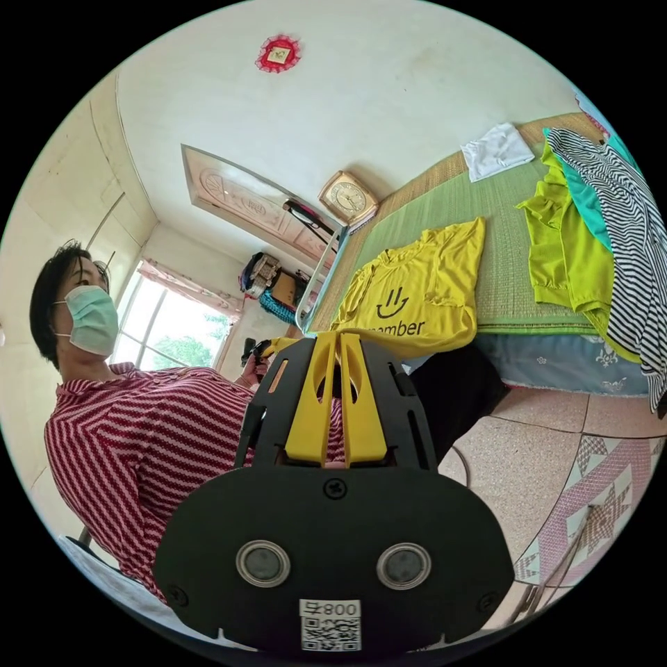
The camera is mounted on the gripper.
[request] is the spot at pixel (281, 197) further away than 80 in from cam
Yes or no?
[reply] no
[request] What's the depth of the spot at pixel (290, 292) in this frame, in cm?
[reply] About 262.2 cm.
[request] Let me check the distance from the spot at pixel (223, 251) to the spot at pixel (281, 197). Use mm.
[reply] Estimated: 1919 mm.
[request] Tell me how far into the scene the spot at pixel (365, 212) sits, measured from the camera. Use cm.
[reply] Estimated at 114.1 cm.
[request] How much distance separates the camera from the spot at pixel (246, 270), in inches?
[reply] Depth: 84.9 in.
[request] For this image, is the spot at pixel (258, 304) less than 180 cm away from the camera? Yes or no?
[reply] no
